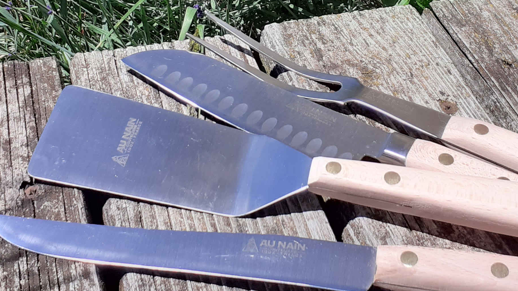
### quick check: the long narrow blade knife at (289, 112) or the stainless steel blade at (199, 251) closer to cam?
The stainless steel blade is closer.

